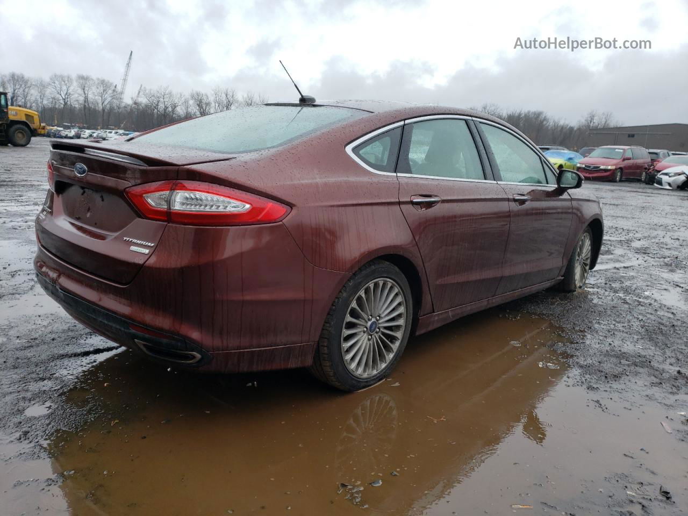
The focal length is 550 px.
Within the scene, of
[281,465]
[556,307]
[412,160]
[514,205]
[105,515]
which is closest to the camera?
[105,515]

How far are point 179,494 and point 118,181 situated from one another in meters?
1.36

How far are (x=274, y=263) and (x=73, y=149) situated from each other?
1.24 m

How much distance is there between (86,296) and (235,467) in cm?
106

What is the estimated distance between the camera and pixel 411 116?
11.1 ft

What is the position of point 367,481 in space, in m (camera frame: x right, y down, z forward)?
(0.10, 0.93, 2.29)

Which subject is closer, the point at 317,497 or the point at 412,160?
the point at 317,497

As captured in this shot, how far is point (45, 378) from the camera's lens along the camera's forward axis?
9.87 ft

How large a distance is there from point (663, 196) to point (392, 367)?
1977 centimetres

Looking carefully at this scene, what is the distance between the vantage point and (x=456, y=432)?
274cm

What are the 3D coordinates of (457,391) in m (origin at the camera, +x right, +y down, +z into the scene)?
(0.66, 0.78, 3.21)

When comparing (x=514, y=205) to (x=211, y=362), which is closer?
(x=211, y=362)

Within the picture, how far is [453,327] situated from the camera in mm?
4328

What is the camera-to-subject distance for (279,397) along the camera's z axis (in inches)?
118

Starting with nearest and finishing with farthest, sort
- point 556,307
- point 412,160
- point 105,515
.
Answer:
point 105,515 < point 412,160 < point 556,307

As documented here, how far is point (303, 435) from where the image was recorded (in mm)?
2623

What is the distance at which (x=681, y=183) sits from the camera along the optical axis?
2311 centimetres

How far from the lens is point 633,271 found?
650cm

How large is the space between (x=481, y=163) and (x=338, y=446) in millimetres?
2278

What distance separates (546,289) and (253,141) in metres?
3.85

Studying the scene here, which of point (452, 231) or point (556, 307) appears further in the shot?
point (556, 307)

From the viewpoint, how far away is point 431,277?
3.33 m

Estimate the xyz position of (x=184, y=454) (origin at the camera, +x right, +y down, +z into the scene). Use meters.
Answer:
(-0.70, 0.86, 2.42)
